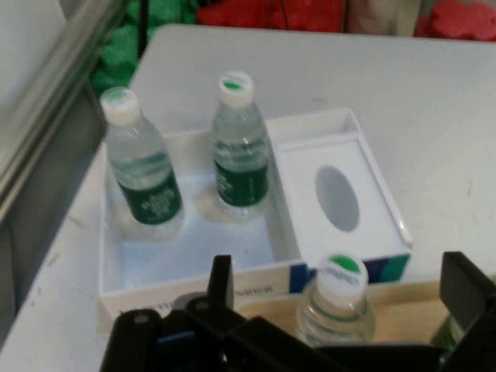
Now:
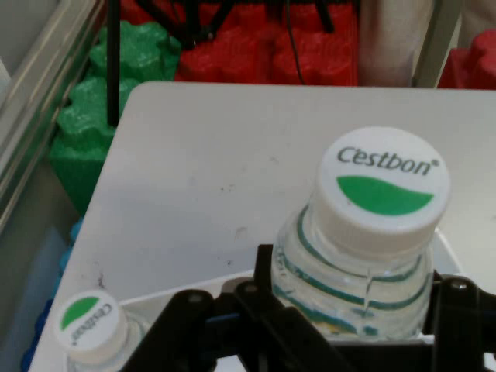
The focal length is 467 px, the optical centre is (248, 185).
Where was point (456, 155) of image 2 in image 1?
[391, 83]
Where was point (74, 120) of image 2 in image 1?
[112, 55]
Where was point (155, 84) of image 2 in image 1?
[174, 27]
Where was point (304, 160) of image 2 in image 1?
[278, 82]
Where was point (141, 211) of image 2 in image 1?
[157, 109]
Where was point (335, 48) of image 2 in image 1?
[320, 10]
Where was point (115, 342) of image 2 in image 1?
[134, 117]
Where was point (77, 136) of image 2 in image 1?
[114, 66]
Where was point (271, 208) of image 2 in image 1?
hidden
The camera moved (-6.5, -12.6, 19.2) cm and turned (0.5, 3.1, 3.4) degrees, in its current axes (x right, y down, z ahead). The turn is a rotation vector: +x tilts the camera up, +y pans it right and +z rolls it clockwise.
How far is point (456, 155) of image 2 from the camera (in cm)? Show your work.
Same point in image 1: (391, 83)
Lens distortion: small
Without the rotation = (391, 83) rotated by (-0.5, -3.1, -3.4) degrees = (358, 81)
Disparity in x = 358 - 456 = -98 px
Pixels from centre = 358 - 248 = 110 px
Depth = (focal length * move right - pixels from centre * move ahead) / disparity = (467 * (-6.5) - 110 * 19.2) / (-98) = (-3035.5 - 2112) / (-98) = -5147.5 / (-98) = 52.5 cm
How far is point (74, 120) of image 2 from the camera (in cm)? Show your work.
Same point in image 1: (112, 55)
Lens distortion: small
Without the rotation = (112, 55) rotated by (-0.5, -3.1, -3.4) degrees = (77, 66)
Disparity in y = 66 - 120 = -54 px
Pixels from centre = 66 - 185 = -119 px
Depth = (focal length * move down - pixels from centre * move ahead) / disparity = (467 * (-12.6) - (-119) * 19.2) / (-54) = (-5884.2 - (-2284.8)) / (-54) = -3599.4 / (-54) = 66.7 cm
